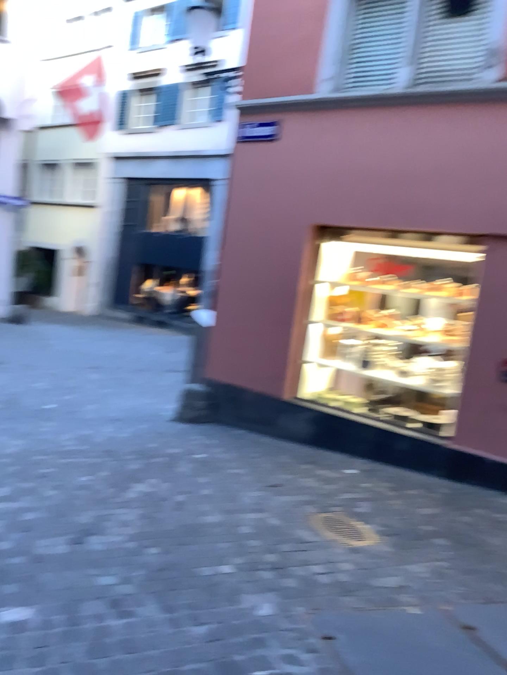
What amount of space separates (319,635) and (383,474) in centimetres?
272

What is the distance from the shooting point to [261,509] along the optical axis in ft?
12.3

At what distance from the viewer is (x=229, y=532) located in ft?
10.8

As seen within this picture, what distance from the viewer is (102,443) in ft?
16.2

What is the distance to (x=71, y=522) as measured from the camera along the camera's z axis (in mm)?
3215

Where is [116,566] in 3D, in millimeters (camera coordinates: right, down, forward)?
(-654, 1138, 2721)

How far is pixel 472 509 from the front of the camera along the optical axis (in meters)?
4.21

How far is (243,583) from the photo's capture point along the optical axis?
2.69 m

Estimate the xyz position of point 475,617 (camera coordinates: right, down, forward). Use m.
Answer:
(1.02, 1.32, 2.61)

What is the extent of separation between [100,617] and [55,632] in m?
0.19

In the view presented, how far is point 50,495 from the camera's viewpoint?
142 inches

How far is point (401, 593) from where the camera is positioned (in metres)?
2.77

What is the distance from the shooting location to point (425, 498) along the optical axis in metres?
4.34

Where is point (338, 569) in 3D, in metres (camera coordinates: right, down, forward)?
(0.44, 1.25, 2.95)
